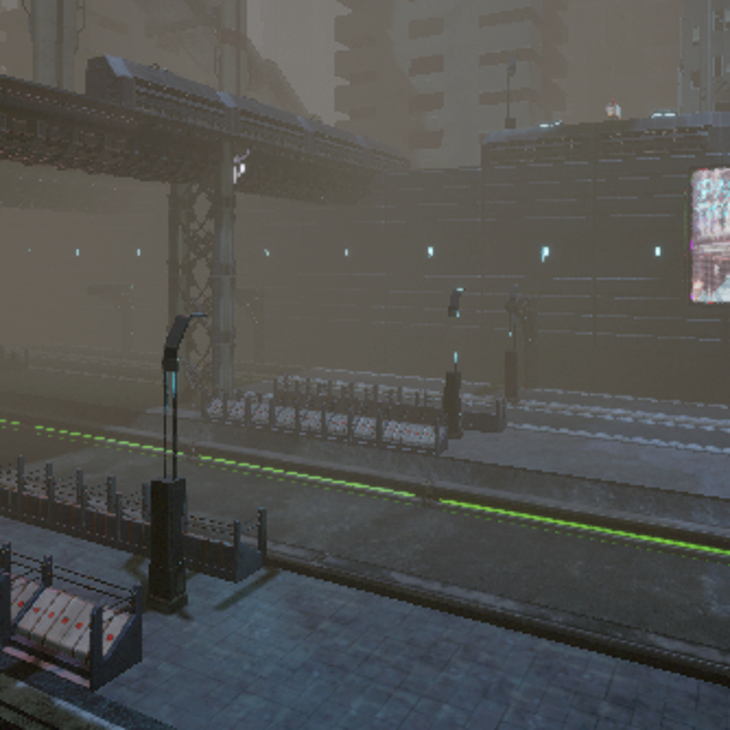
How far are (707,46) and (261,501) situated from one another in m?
41.4

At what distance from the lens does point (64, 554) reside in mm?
16917

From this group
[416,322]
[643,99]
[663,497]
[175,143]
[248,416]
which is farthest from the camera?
[643,99]

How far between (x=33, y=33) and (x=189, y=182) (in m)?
12.5

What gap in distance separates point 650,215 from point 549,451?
15.3m

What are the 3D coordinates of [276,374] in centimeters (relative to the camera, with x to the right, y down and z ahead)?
(-521, 32, 4176)

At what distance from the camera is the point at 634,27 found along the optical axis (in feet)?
242

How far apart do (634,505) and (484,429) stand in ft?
24.8

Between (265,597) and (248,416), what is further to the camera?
(248,416)

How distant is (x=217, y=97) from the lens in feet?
92.2

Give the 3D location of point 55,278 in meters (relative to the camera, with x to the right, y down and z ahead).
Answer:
(-24.70, -7.16, 55.44)

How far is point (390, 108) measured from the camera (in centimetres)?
5488

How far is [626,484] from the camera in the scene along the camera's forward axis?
22163 mm

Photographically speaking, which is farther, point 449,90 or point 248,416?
point 449,90

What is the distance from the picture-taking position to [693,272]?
33.6 metres

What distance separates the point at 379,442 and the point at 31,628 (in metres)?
14.7

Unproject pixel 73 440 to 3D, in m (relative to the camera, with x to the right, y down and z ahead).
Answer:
(-12.60, 3.03, 31.08)

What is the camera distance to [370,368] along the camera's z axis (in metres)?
42.9

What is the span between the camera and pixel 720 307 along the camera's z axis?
3188 cm

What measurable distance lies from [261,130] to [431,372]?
1744cm

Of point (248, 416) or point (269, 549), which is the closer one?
point (269, 549)

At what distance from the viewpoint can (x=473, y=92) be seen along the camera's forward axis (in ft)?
169

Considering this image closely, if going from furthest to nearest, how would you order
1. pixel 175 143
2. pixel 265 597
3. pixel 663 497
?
pixel 175 143 > pixel 663 497 > pixel 265 597
